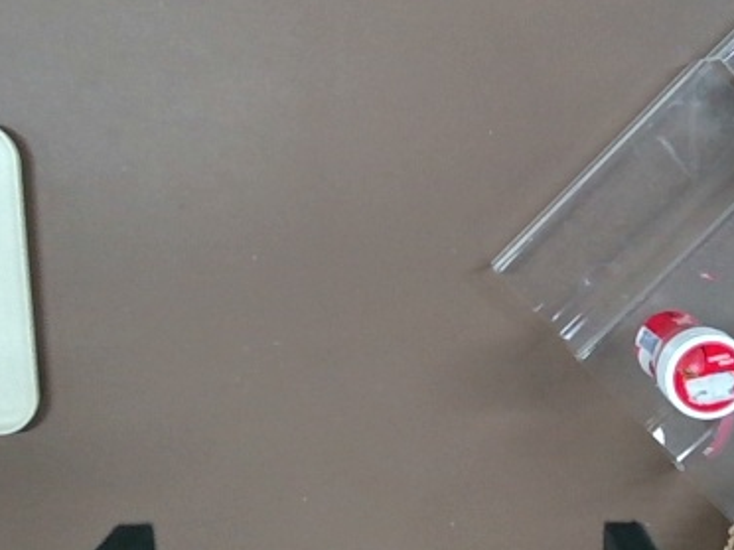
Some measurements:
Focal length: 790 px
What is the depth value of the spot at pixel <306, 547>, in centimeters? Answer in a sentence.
The depth of the spot at pixel <306, 547> is 65.6 centimeters.
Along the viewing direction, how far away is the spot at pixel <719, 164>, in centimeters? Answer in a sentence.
The spot at pixel <719, 164> sits 56.8 centimeters from the camera.
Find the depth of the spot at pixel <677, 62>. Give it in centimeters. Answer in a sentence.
From the lens, the spot at pixel <677, 62> is about 56.2 centimeters away.
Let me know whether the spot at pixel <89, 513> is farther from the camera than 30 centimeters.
yep
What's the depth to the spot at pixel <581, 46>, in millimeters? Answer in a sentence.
From where the picture was taken, the spot at pixel <581, 46> is about 569 millimeters away.
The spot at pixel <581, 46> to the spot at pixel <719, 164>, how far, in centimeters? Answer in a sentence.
The distance separating the spot at pixel <581, 46> and the spot at pixel <719, 164> is roughly 13.7 centimeters.
